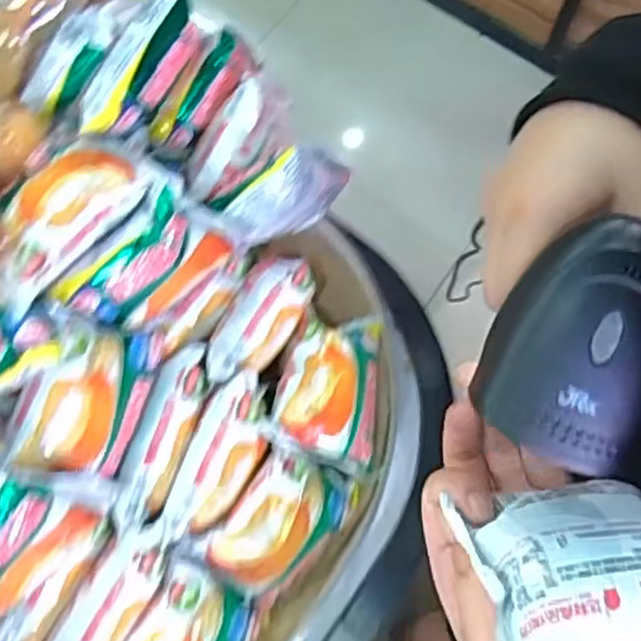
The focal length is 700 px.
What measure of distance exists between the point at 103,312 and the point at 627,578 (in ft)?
0.880

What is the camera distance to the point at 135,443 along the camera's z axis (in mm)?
430

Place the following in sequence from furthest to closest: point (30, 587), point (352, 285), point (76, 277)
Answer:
point (352, 285)
point (30, 587)
point (76, 277)

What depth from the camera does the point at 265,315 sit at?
433 mm

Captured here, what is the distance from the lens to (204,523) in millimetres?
430

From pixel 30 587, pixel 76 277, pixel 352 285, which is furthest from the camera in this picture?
pixel 352 285

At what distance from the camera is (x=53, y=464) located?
391 millimetres

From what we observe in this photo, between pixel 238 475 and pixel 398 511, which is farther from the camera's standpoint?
pixel 398 511

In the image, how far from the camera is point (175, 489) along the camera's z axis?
1.396 ft

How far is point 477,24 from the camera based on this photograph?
1.372m

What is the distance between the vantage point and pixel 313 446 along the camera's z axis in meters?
0.444

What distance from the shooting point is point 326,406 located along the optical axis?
437 millimetres

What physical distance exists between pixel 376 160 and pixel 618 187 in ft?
3.763

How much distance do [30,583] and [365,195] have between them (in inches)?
42.05

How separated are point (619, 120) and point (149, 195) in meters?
0.238

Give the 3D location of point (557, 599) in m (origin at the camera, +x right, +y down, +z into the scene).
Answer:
(0.083, 0.092, 0.269)

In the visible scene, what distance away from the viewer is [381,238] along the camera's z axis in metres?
1.297

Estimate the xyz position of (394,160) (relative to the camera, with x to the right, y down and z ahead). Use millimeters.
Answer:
(153, -331, 1398)

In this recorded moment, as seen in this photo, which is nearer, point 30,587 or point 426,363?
point 30,587

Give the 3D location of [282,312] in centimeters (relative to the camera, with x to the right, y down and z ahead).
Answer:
(-2.2, -0.9, 43.6)

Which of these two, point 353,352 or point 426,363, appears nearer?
point 353,352

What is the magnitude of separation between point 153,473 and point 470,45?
1213 mm

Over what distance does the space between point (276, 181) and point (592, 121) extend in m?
0.180
